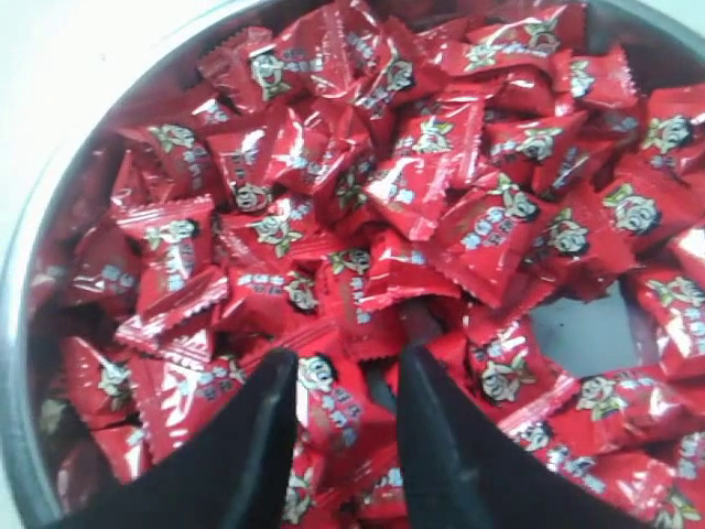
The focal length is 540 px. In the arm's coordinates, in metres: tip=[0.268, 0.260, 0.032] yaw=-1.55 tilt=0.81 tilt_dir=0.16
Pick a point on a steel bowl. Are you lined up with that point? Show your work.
Steel bowl: pixel (666, 54)
Going straight down, the gripper lands at: (358, 402)
Offset right in the image ≈ 0.099 m
Offset up in the image ≈ 0.107 m
Image right, in the arm's axes = (cos(yaw), sin(yaw)) = (cos(-1.55), sin(-1.55)) = (0.021, -1.000)
Image up, in the arm's axes = (-sin(yaw), cos(yaw)) = (1.000, 0.021)
Move = offset right × image right + offset up × image up = 0.099 × (0.021, -1.000) + 0.107 × (1.000, 0.021) = (0.109, -0.097) m
New position = tip + move = (0.268, 0.260) + (0.109, -0.097) = (0.377, 0.163) m
Distance to move = √(0.109² + (-0.097)²) = 0.146 m
Lined up (within 0.02 m)? 0.146 ≥ 0.02, so no
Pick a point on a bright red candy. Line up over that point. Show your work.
Bright red candy: pixel (480, 241)
Going straight down, the gripper lands at: (358, 402)
Offset right in the image ≈ 0.036 m
Offset up in the image ≈ 0.044 m
Image right, in the arm's axes = (cos(yaw), sin(yaw)) = (cos(-1.55), sin(-1.55)) = (0.021, -1.000)
Image up, in the arm's axes = (-sin(yaw), cos(yaw)) = (1.000, 0.021)
Move = offset right × image right + offset up × image up = 0.036 × (0.021, -1.000) + 0.044 × (1.000, 0.021) = (0.045, -0.035) m
New position = tip + move = (0.268, 0.260) + (0.045, -0.035) = (0.313, 0.225) m
Distance to move = √(0.045² + (-0.035)²) = 0.057 m
Lined up to begin with (within 0.02 m)? 0.057 ≥ 0.02, so no
